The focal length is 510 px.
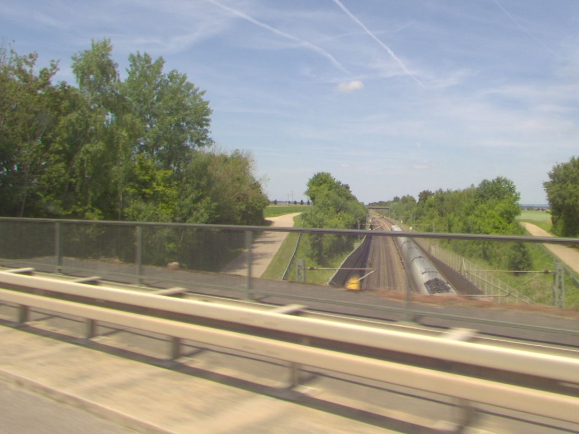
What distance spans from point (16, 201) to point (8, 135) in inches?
178

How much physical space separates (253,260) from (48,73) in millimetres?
24181

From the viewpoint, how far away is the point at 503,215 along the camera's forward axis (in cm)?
6104

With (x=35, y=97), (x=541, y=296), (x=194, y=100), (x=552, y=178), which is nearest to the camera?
(x=35, y=97)

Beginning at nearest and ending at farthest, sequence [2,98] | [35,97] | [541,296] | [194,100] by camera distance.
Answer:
1. [2,98]
2. [35,97]
3. [541,296]
4. [194,100]

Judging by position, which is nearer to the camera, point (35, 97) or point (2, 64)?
point (2, 64)

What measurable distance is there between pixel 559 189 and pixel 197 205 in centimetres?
4201

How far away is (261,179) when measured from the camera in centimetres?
6890

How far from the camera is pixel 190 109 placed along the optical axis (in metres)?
48.5

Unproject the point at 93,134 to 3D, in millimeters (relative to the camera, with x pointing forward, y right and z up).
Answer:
(27465, -9823, 4121)

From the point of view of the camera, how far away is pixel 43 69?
27.2 metres

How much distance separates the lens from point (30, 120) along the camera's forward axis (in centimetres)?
2572

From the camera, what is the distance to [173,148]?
47117mm

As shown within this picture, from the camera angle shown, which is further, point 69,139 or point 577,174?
point 577,174

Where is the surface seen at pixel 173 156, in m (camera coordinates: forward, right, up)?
(46.07, -9.94, 5.12)

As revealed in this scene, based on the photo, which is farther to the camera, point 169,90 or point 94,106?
point 169,90

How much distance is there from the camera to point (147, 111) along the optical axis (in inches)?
1750

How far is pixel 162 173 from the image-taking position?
41775mm

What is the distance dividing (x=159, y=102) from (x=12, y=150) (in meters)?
25.5

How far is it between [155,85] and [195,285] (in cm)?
3805

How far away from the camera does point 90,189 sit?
27.3 m

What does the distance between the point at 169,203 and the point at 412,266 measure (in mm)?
37591

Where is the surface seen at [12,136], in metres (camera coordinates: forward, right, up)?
(24.19, -12.02, 3.45)
